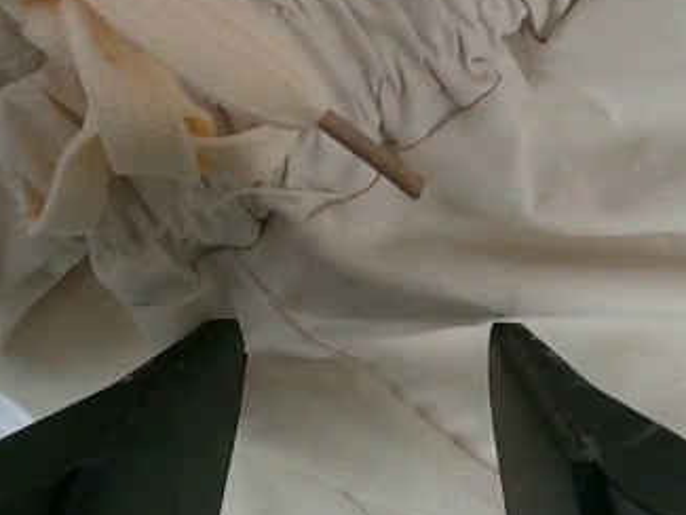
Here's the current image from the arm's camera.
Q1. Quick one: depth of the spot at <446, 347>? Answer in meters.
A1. roughly 0.170 meters

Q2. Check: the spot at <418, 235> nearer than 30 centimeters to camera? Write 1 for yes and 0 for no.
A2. 1

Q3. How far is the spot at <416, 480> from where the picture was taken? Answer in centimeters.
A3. roughly 18.2 centimeters

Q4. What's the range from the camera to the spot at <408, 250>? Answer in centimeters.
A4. roughly 16.5 centimeters

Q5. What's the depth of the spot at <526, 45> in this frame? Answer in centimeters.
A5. roughly 16.6 centimeters

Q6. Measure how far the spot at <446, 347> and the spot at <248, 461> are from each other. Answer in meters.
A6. roughly 0.054 meters

